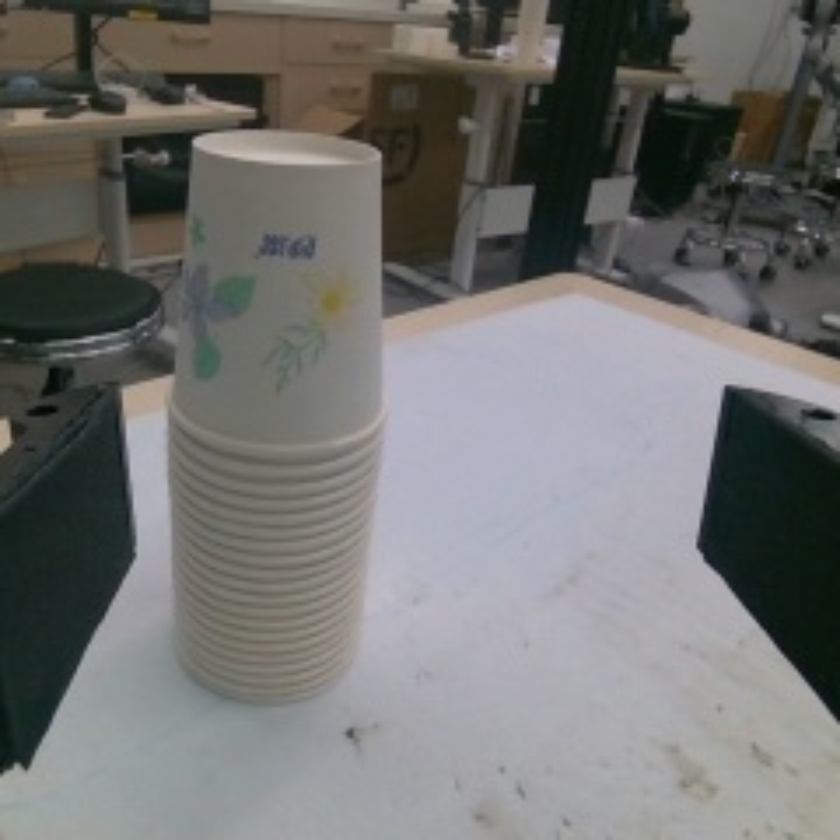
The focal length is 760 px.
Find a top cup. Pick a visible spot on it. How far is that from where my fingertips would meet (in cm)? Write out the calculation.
Where the fingertips would meet: at (415, 469), depth: about 11.4 cm
Top cup: at (281, 295), depth: about 20.4 cm
Ahead = object depth - fingertip depth = 20.4 - 11.4 = 9.0 cm
Right of the fingertips: about -2.8 cm
Down from the fingertips: about -4.0 cm
Distance = sqrt(ahead^2 + right^2 + down^2) = sqrt(9.0^2 + (-2.8)^2 + (-4.0)^2) = 10.2 cm
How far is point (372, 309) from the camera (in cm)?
22.3
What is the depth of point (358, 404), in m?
0.229
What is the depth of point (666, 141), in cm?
355.0
